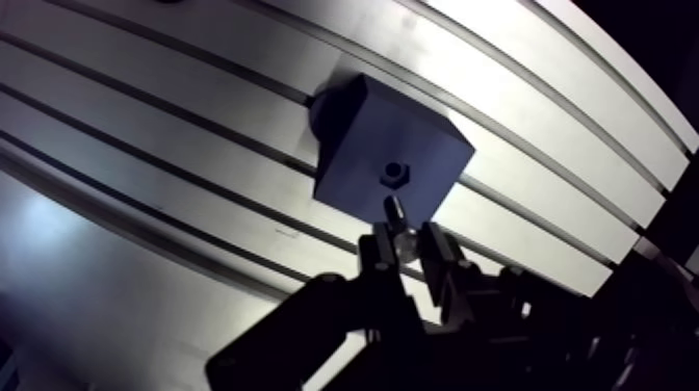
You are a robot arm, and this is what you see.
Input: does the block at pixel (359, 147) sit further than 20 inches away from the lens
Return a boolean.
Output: False
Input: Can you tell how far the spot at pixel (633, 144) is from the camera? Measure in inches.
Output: 11.4 inches
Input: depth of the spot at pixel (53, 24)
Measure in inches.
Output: 10.0 inches
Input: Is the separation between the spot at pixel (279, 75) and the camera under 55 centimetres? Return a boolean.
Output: True
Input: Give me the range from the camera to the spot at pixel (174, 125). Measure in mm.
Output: 298 millimetres
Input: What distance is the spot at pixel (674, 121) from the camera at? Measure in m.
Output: 0.277 metres
